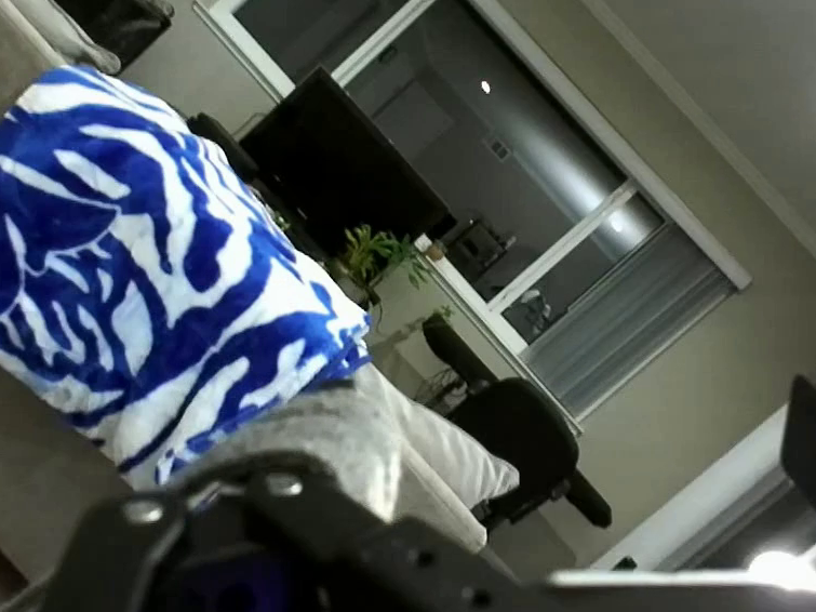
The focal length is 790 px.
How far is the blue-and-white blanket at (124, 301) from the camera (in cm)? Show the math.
Physical size ≈ 43.7 cm
Opposite edges: (38, 394), (238, 179)
Size in pixels = sqrt((238 - 38)^2 + (394 - 179)^2) = 294 px
Depth = focal length * physical size / size in pixels = 790 * 43.7 / 294 = 117.4 cm
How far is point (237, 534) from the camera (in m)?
0.112
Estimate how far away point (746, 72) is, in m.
3.554
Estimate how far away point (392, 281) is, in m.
4.000
